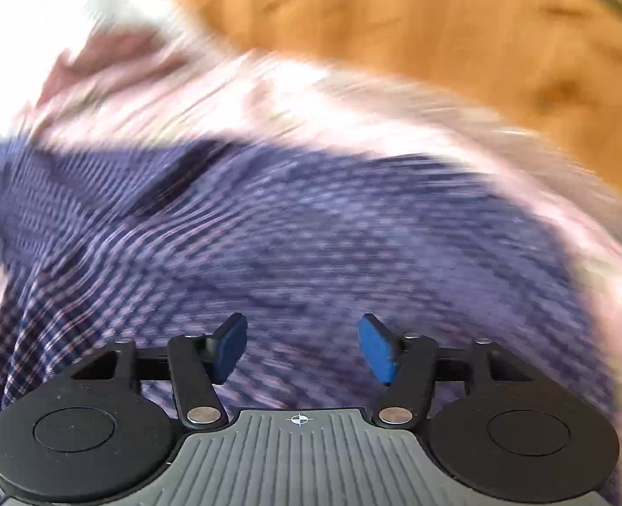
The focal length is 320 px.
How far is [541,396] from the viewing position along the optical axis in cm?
5.8

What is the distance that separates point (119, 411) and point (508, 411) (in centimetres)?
8.5

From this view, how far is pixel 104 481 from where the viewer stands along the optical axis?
37 millimetres

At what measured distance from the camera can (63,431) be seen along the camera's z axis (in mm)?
44

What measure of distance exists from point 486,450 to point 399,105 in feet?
1.378

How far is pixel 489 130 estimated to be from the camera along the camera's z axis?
1.117 feet

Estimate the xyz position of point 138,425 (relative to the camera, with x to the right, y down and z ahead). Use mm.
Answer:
(-35, 34, 52)

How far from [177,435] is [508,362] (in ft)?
0.286

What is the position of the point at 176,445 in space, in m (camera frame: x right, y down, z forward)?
(-0.026, 0.037, 0.051)

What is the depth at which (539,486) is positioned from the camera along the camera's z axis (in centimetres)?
3.5

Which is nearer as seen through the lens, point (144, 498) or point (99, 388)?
point (144, 498)

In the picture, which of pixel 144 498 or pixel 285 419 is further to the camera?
pixel 285 419

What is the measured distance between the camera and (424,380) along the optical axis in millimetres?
73

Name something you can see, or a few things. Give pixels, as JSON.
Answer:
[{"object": "pink sheet", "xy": [166, 90]}, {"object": "wooden panel wall", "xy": [427, 38]}, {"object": "shirt", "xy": [297, 234]}]

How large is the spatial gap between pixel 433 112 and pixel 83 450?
44.5cm

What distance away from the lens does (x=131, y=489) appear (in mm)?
38

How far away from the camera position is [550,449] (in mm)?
42
